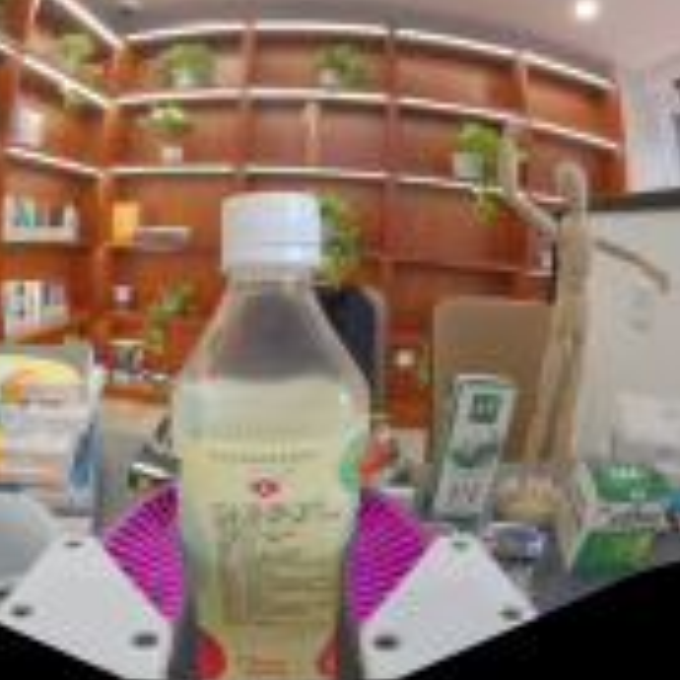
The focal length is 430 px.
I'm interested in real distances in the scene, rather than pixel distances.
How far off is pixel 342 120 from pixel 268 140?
0.432 m

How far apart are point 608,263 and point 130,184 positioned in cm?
242.3

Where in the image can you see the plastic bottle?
[263,372]

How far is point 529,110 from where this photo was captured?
2.219 m

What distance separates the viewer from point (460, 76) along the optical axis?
217.5cm

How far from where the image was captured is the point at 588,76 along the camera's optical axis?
2041 mm

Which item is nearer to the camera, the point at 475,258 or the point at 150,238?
the point at 150,238

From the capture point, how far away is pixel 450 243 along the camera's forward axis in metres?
2.378

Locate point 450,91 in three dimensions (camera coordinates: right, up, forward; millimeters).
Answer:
(722, 1437, 2192)

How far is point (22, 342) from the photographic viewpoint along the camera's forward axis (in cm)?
157.7

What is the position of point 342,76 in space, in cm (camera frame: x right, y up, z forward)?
(6.5, 139.6, 200.0)

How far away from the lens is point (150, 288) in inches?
93.62

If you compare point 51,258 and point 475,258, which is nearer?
point 51,258

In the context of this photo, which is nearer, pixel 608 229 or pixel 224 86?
pixel 608 229

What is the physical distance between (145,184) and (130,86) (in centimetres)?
65.2

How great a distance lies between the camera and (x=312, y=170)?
6.977ft

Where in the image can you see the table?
[125, 480]

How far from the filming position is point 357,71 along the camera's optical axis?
1971mm

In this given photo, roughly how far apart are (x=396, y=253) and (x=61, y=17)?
231.0cm
